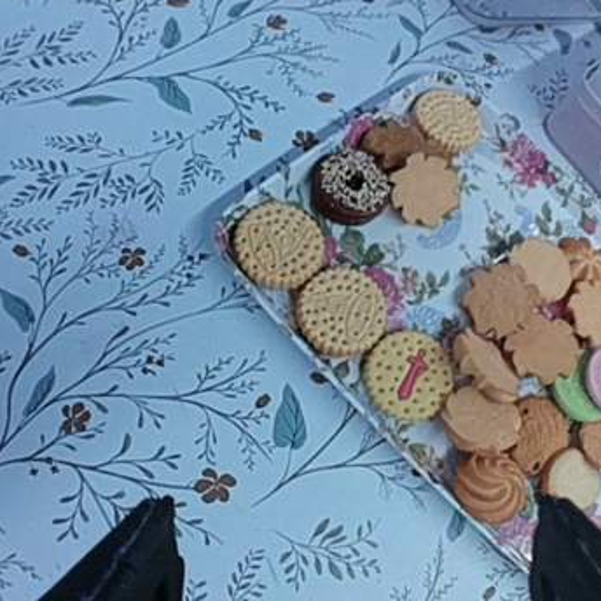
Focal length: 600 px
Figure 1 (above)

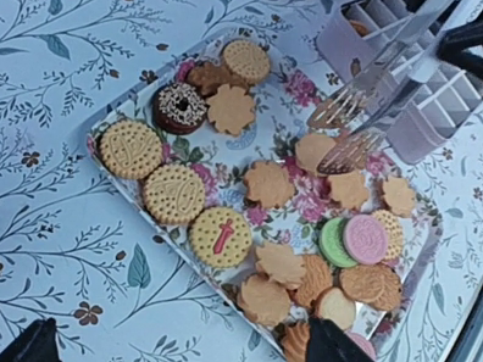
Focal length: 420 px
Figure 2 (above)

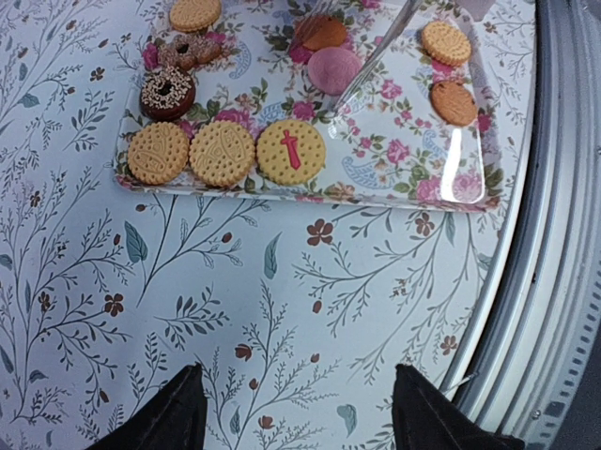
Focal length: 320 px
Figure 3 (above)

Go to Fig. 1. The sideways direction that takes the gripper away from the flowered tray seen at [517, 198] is left.
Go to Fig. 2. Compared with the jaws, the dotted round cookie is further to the right in the image.
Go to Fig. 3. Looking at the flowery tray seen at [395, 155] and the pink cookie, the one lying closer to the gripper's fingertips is the flowery tray.
